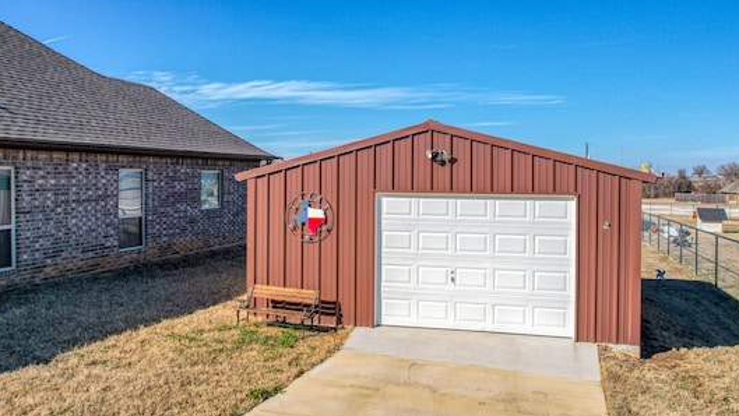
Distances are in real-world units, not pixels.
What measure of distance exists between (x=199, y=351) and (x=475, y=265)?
4.42m

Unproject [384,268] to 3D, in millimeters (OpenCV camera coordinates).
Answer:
(267, 1032, 8930)

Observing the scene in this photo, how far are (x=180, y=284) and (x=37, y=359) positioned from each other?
482 centimetres

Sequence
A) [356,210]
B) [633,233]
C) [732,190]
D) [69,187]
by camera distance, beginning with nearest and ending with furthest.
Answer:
[633,233] < [356,210] < [69,187] < [732,190]

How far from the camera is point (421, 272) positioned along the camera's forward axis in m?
8.83

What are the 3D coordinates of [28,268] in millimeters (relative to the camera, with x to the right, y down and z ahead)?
(-7185, 1277, 11352)

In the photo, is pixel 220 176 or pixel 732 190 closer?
pixel 220 176

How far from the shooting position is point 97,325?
876 centimetres

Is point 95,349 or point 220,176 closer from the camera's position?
point 95,349

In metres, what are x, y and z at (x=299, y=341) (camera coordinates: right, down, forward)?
(-1.09, 2.09, 8.31)

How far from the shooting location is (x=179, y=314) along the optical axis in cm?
961

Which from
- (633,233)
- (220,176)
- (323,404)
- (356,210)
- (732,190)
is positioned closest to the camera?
(323,404)

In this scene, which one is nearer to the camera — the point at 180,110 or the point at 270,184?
the point at 270,184

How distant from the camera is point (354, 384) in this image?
6602 mm

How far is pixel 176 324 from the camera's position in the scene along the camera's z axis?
899 cm

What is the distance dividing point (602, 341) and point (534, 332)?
1.01 metres

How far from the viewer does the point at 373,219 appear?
8.86 metres

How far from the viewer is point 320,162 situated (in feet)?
30.0

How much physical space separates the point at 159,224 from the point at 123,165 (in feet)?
6.41

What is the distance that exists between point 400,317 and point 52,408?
5030 mm

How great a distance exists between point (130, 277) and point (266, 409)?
318 inches

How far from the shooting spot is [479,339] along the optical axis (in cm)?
822

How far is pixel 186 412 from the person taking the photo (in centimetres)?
574
